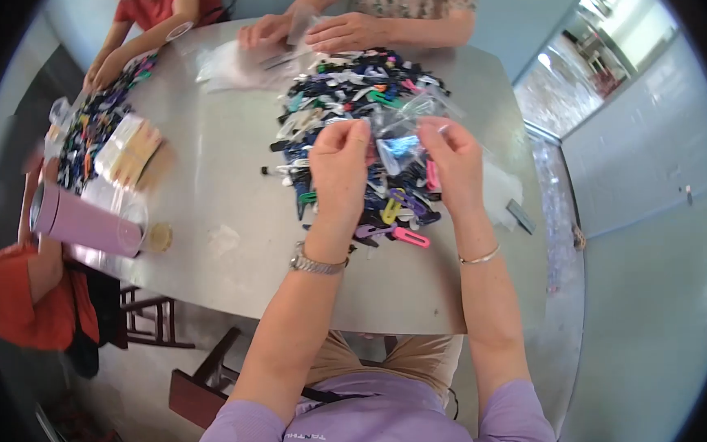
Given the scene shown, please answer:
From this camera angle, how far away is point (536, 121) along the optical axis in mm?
1701

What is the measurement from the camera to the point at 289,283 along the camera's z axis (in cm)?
25.6

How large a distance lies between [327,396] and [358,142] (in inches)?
15.79

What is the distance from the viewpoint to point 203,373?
1.757 ft

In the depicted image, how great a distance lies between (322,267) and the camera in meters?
0.26

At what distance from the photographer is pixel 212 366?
1.794ft

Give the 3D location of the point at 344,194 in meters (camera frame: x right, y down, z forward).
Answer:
(-0.009, -0.026, 0.246)

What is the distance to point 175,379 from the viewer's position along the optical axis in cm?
47.9

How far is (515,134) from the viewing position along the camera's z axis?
1.402 ft

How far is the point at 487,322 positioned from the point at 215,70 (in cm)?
66.3

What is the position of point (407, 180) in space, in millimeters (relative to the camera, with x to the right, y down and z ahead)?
(81, -61, 368)

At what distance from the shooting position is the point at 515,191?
0.38m

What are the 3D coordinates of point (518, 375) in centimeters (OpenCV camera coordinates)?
(20.3, 18.8, 21.1)

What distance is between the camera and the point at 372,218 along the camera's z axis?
13.32 inches

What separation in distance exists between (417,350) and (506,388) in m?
0.32

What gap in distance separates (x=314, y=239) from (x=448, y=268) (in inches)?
9.95
